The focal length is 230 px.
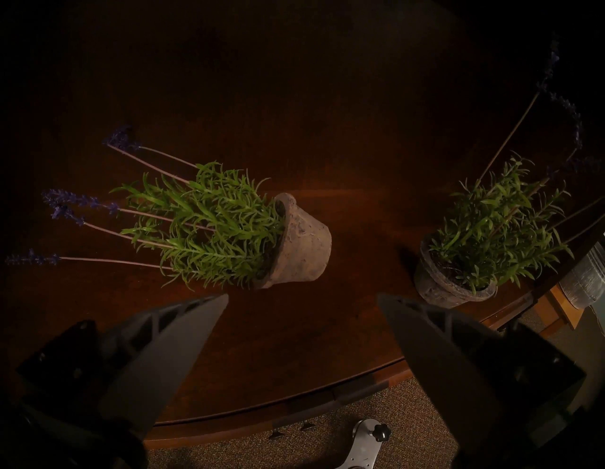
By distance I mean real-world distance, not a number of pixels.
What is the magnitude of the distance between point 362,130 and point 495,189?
22.3 cm

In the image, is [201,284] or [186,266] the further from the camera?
[201,284]

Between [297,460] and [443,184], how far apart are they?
95.6 centimetres

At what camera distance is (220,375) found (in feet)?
0.60

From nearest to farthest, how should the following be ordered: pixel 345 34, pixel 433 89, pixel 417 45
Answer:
pixel 345 34
pixel 417 45
pixel 433 89

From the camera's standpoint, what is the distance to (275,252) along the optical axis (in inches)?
7.88

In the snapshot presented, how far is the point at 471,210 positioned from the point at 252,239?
0.660ft

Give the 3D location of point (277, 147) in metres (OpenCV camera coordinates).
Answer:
(-0.034, -0.125, 0.320)

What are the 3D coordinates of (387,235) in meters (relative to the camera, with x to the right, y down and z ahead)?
(0.133, 0.000, 0.351)

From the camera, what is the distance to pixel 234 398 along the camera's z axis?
17.5cm

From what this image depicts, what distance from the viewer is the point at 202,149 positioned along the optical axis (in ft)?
0.95

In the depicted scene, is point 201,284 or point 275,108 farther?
point 275,108

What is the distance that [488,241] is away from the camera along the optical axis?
0.20 metres

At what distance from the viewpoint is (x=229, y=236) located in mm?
188

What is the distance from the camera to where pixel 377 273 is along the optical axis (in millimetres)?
295

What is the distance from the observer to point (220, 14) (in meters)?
0.18

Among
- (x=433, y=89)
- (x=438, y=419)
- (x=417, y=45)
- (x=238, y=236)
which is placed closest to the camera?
(x=238, y=236)

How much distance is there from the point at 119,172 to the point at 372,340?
14.71 inches

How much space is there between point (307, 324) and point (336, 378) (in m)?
0.06

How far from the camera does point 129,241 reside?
25.6 cm

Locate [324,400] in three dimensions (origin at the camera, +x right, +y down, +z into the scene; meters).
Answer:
(0.021, 0.149, 0.194)

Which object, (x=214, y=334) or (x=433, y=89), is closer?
(x=214, y=334)

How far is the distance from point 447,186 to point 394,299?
52.4cm
